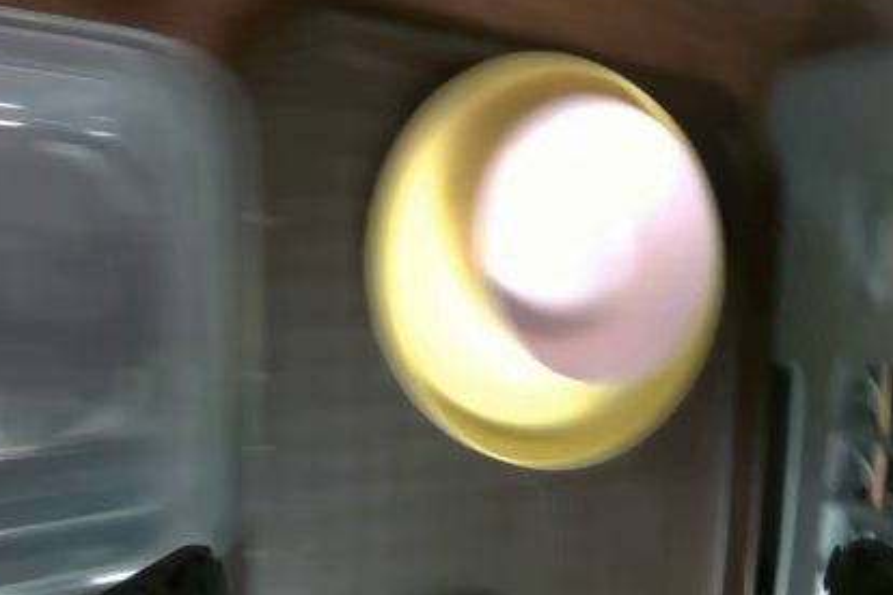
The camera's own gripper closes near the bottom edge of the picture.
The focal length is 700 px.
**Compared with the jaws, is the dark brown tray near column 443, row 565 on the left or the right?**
left

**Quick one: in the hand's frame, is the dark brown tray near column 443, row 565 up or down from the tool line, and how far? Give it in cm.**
17.0 centimetres down

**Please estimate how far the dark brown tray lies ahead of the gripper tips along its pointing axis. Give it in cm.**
17.6 centimetres

